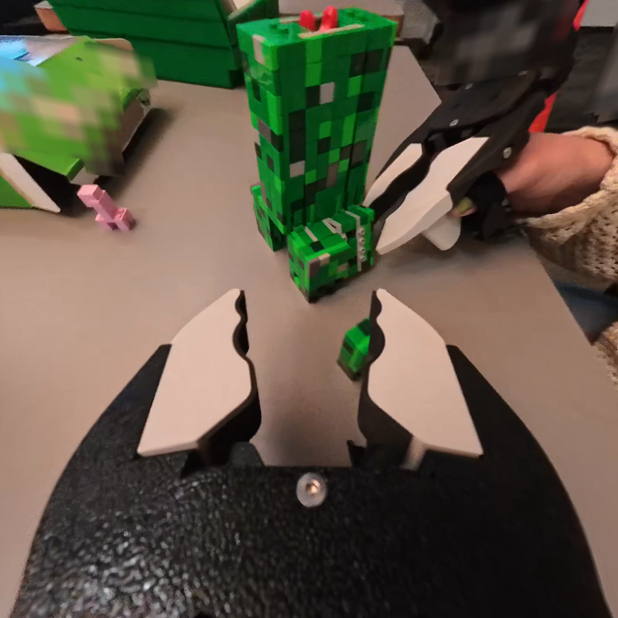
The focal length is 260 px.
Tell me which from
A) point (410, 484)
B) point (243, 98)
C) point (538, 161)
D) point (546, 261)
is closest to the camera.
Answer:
point (410, 484)

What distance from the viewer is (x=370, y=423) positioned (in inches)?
2.87

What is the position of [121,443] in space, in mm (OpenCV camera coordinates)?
(-44, 31, 60)

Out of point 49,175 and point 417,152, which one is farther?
point 49,175

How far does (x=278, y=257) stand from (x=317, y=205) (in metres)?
0.074

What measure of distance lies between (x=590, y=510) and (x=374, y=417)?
17.6cm

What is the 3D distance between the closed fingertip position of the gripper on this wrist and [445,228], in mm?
124

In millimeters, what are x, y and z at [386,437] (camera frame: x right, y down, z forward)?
(21, 34, 69)

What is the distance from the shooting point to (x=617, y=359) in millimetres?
232

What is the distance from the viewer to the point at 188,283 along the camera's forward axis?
22.0 cm

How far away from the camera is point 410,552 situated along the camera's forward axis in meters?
0.042

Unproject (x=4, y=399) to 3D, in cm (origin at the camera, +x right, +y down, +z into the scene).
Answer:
(-19.9, 5.9, 16.9)

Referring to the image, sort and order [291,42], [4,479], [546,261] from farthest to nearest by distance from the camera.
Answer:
[546,261]
[4,479]
[291,42]

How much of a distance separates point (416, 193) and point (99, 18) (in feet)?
1.814

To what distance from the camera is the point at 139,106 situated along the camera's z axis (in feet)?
1.041

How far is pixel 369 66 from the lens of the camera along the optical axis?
0.411 feet

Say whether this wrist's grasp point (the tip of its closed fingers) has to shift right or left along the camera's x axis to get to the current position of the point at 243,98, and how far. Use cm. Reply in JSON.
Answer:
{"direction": "left", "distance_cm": 10.2}

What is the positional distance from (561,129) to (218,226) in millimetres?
2810

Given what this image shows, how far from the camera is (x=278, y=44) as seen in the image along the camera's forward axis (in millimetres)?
102

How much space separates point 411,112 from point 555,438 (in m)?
0.435

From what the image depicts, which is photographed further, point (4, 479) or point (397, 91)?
point (397, 91)

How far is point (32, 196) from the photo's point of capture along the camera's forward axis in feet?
0.786

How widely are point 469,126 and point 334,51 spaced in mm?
117

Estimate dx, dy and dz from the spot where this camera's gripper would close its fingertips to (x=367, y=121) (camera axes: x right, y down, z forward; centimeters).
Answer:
(3.3, -9.8, 0.4)

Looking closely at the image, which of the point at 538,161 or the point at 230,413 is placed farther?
the point at 538,161

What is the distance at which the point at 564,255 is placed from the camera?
0.269m

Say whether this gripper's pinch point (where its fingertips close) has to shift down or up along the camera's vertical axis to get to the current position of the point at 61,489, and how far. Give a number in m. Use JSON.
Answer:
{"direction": "down", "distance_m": 0.046}
